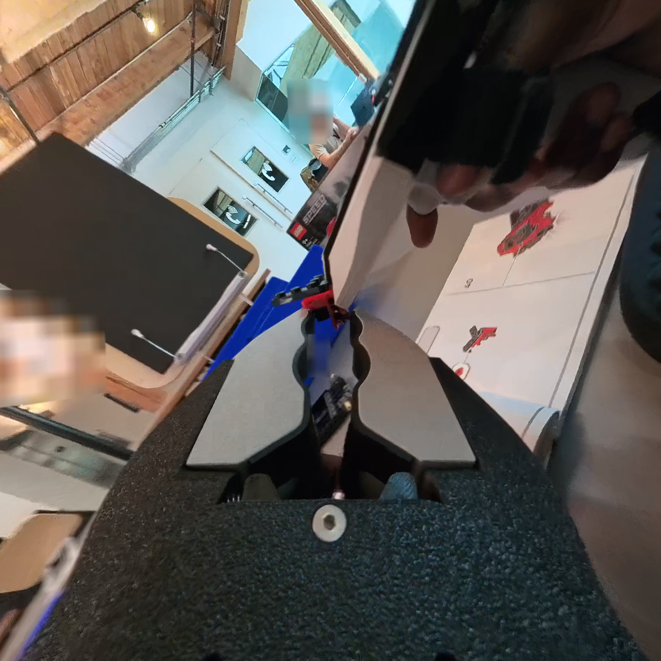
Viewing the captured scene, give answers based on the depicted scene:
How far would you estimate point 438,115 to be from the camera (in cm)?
8.1

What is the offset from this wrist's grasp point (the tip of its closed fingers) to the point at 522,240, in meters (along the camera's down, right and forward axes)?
(-0.066, 0.158, 0.084)

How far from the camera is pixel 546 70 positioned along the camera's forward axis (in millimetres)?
80

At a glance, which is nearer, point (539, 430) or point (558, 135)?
point (558, 135)

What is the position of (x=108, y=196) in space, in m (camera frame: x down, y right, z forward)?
(-0.255, -0.423, 0.528)

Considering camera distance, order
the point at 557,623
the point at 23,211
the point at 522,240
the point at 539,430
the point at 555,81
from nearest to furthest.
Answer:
the point at 557,623, the point at 555,81, the point at 539,430, the point at 522,240, the point at 23,211

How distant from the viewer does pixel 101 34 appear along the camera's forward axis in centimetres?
303.3

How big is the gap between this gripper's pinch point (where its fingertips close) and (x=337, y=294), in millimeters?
31

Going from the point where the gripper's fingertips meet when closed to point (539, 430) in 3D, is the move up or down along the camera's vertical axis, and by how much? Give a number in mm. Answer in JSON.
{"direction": "down", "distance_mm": 56}

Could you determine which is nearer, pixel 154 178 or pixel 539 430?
pixel 539 430

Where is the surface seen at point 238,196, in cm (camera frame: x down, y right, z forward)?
(-230.1, -158.4, 477.1)

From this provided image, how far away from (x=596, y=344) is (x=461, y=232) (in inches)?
8.07

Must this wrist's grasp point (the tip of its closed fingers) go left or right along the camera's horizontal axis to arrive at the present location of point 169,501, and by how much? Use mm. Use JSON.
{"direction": "left", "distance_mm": 33}

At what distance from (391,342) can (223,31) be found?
20.360ft

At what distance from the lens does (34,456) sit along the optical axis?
4309 mm

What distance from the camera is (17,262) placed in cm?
46.8

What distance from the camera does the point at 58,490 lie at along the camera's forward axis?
380.6 centimetres

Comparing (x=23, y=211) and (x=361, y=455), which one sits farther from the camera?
(x=23, y=211)

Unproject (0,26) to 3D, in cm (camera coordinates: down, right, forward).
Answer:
(-231.7, -251.4, 211.5)

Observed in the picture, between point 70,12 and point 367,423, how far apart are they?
4.19 meters

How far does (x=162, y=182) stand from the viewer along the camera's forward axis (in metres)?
4.25

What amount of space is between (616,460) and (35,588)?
2.94 m

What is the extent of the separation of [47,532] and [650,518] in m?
2.15

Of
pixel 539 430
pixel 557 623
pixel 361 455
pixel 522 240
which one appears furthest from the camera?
pixel 522 240

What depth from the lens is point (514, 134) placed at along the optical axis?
0.08 metres

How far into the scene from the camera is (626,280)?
139 mm

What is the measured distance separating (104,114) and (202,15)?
2112 millimetres
